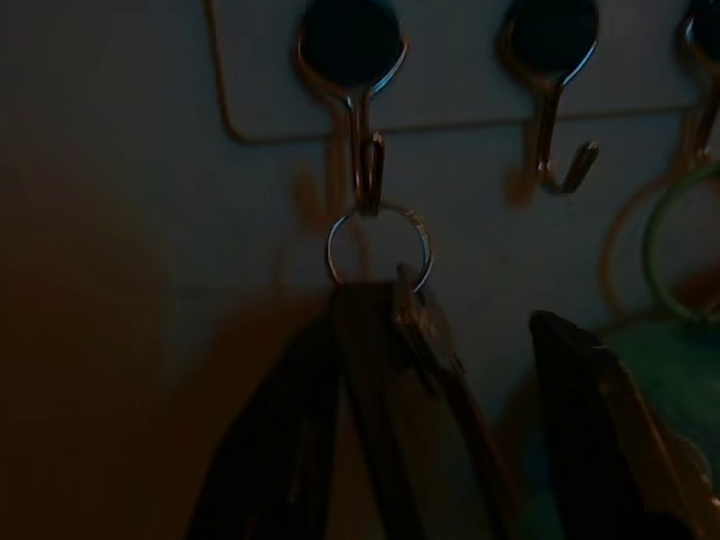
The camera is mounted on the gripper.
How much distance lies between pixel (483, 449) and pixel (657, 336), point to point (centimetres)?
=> About 8.0 cm apart.
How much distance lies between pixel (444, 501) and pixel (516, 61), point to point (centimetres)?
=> About 8.8 cm apart.
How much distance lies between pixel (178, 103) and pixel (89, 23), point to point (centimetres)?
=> About 2.0 cm apart.
